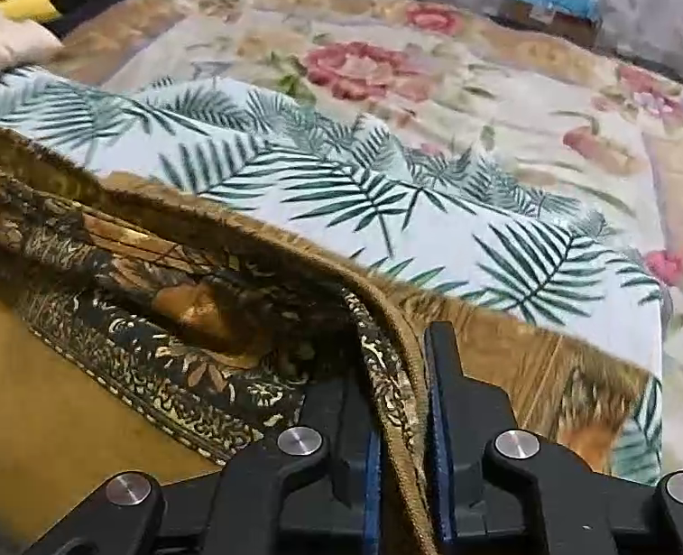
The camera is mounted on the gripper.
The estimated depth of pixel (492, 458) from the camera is 8 cm.
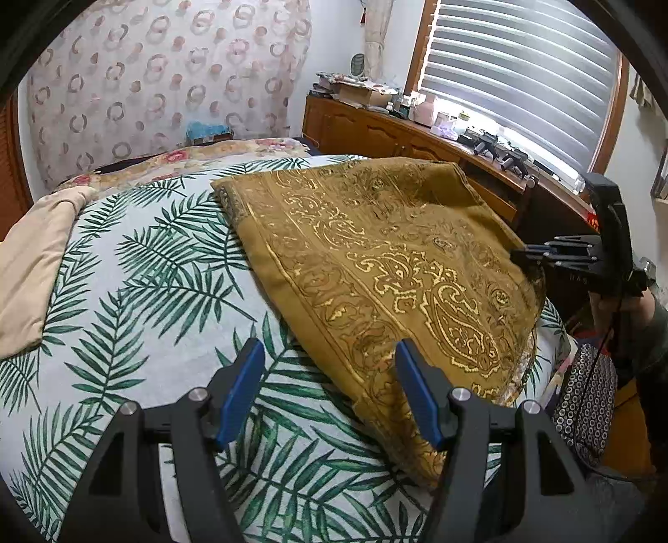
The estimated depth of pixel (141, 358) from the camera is 14 cm.
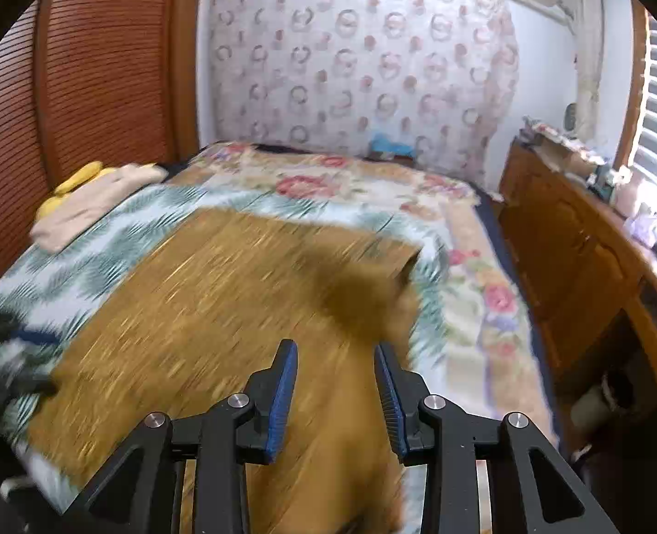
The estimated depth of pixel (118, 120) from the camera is 84 cm.
